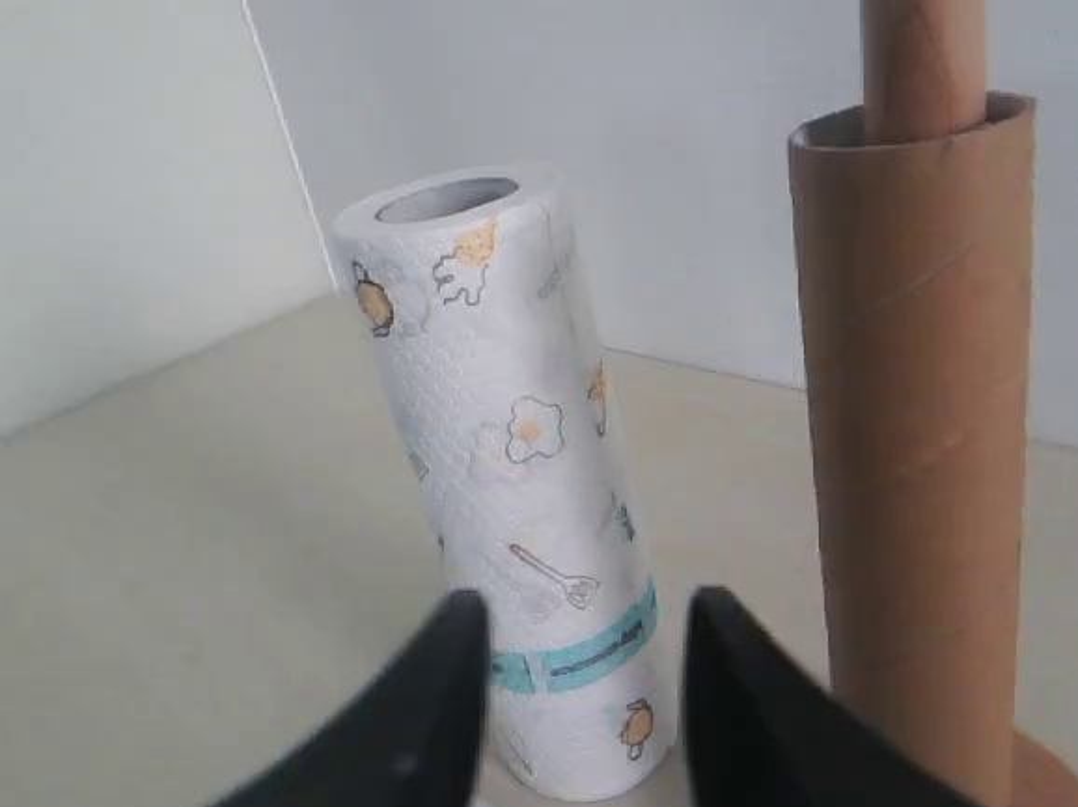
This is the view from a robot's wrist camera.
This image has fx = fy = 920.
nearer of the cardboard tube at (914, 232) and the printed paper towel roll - The cardboard tube.
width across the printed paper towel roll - 7.5 cm.
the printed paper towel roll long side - 25.5 cm.
